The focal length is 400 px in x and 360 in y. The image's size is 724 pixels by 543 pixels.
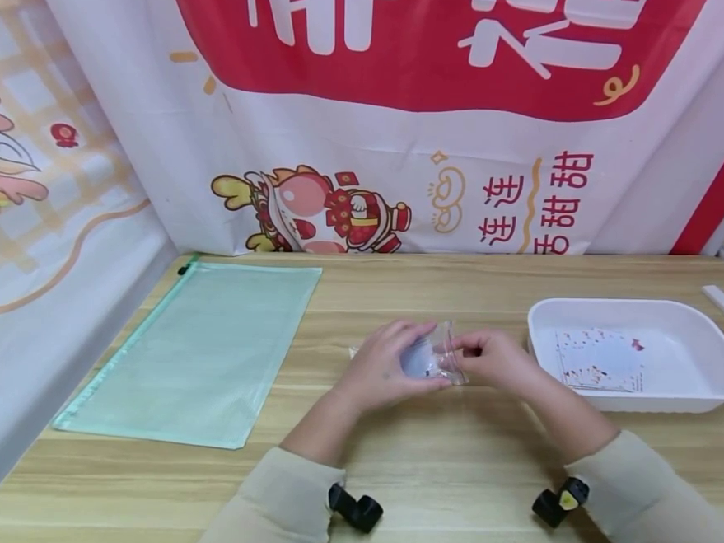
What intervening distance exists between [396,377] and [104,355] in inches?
17.41

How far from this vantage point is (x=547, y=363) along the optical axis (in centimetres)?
51.7

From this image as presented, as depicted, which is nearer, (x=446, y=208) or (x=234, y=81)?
(x=234, y=81)

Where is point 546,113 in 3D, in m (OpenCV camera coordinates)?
(0.276, -0.264, 0.561)

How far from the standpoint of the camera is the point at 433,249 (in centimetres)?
75.0

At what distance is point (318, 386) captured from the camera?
1.737ft

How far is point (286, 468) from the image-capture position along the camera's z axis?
0.374 meters

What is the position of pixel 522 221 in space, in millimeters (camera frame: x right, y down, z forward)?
(295, -102, 695)

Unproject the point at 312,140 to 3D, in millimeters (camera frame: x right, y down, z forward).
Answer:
(-74, -223, 624)

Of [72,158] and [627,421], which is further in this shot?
[72,158]

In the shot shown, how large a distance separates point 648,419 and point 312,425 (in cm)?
40.3

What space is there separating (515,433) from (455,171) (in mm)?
442

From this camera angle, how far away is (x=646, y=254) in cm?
68.9

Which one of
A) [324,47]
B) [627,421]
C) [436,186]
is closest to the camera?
[627,421]

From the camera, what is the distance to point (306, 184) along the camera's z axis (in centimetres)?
67.6

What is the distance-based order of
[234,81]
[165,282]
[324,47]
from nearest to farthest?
[324,47] < [234,81] < [165,282]

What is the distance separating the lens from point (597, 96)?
1.754ft

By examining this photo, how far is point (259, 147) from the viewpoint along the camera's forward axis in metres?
0.647

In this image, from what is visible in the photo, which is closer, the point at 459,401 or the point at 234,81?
the point at 459,401

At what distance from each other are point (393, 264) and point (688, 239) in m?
0.548

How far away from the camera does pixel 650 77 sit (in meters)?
0.497

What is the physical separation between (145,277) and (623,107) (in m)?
0.834

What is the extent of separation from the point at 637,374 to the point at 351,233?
521mm
